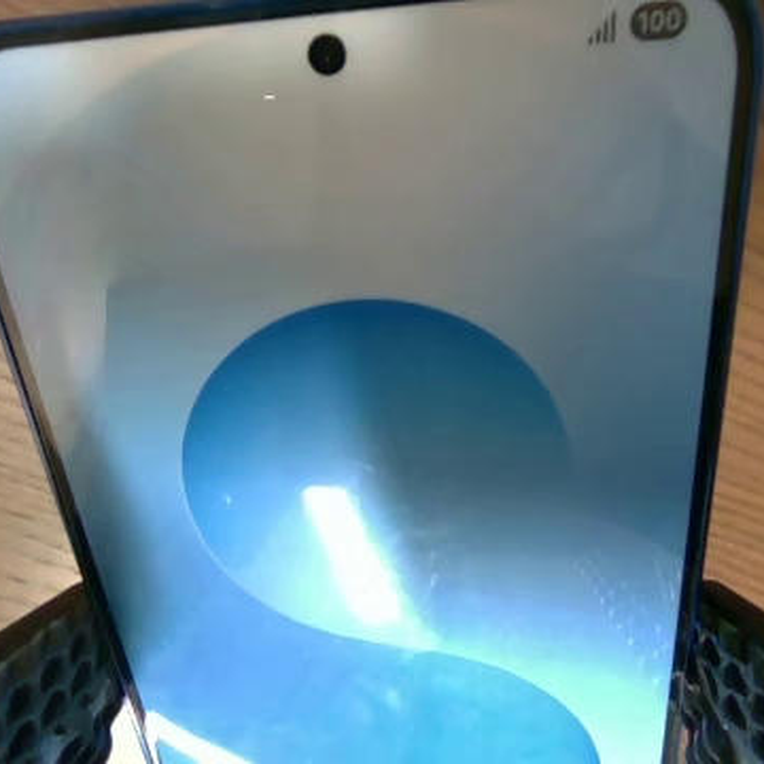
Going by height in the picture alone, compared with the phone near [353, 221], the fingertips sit lower.
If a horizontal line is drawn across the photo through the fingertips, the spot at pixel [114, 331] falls above it.
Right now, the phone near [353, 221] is 6 cm from the gripper tips.
